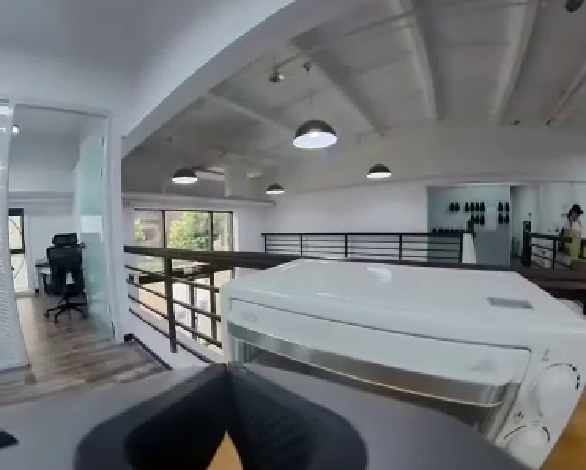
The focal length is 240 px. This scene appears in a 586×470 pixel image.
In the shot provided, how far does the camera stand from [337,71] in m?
3.619

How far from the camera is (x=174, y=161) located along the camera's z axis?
5040 mm

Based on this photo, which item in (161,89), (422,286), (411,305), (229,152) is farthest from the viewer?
(229,152)

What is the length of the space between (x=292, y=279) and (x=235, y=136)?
18.536 feet

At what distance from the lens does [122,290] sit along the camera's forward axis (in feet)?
6.216

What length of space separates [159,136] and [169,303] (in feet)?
14.305

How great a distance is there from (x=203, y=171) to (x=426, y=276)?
16.972ft

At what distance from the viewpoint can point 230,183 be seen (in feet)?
16.848

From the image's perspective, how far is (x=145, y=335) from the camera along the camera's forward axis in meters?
1.935

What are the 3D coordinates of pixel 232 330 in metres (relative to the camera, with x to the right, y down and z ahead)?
(-0.078, 0.131, 0.303)

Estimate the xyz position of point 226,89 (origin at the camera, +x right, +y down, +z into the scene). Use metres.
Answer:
(-1.000, -2.461, 3.566)

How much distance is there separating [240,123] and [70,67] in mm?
3580

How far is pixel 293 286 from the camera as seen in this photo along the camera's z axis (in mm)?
303

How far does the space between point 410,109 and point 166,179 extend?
560.6cm

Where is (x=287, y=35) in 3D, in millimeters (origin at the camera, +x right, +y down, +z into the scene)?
(28, -1050, 1088)

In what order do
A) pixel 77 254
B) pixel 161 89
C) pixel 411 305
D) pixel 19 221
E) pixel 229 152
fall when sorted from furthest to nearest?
pixel 229 152 → pixel 19 221 → pixel 77 254 → pixel 161 89 → pixel 411 305

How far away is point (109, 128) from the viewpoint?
1777mm

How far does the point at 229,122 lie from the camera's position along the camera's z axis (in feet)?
15.209

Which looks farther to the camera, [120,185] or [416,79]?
[416,79]

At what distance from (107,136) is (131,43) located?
4.103 ft

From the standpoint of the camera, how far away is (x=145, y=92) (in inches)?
67.12

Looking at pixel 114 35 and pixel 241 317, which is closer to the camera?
pixel 241 317

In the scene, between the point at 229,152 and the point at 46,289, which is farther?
the point at 229,152
